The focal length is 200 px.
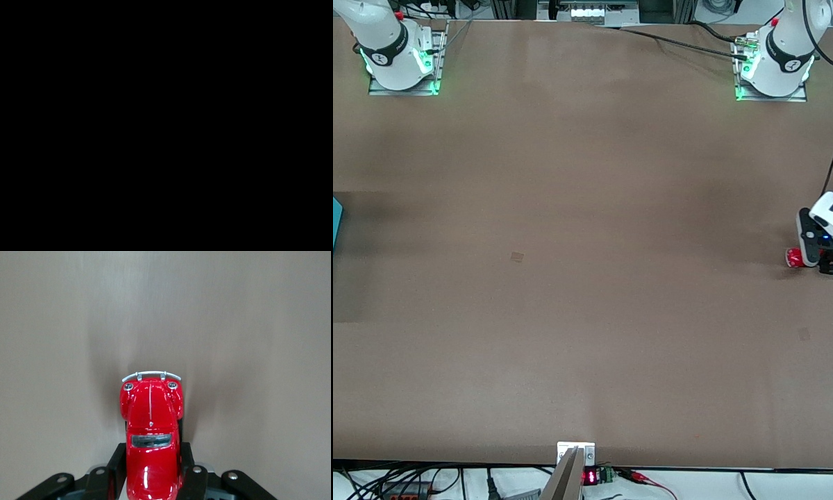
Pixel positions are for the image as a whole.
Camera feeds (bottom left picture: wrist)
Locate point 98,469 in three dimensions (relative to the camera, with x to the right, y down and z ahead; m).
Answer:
(-0.041, 0.054, 0.119)

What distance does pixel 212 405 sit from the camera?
0.159 m

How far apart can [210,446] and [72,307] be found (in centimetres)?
15.1

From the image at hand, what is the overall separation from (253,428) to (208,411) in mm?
41

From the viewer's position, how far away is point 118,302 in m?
0.145

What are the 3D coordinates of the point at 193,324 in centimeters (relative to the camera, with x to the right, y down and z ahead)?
(1.9, -3.9, 14.9)

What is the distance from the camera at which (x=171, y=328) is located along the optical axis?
0.149m

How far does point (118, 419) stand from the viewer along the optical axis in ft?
0.518

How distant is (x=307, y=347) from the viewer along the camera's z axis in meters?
0.155

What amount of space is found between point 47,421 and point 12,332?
0.070m

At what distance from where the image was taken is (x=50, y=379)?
0.496ft

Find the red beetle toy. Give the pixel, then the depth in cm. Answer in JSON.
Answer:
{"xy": [150, 432], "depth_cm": 13.3}

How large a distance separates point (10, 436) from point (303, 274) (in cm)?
25.5

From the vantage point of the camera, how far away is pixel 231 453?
0.166 m

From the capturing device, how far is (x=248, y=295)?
0.482ft
